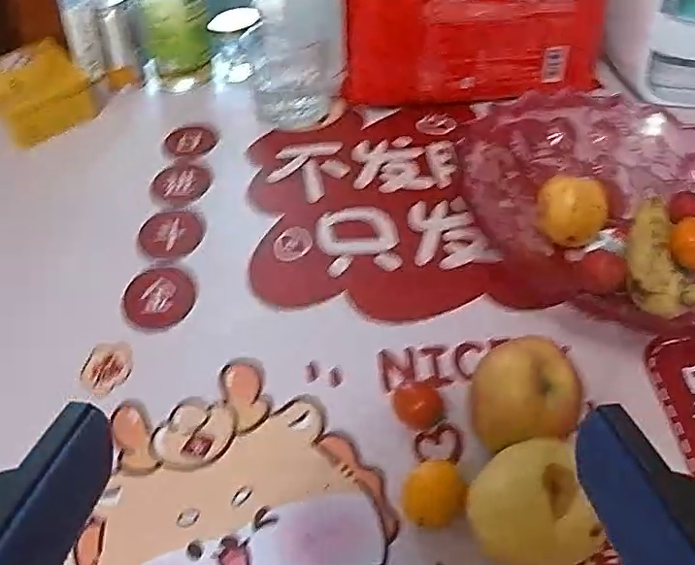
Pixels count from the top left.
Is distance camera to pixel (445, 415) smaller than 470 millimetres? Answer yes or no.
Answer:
Yes
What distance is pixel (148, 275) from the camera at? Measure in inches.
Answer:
17 inches
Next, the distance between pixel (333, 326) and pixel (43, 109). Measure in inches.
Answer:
16 inches
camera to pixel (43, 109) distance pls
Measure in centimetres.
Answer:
55 centimetres
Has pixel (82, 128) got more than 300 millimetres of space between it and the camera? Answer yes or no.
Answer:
Yes
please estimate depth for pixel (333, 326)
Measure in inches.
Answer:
15 inches
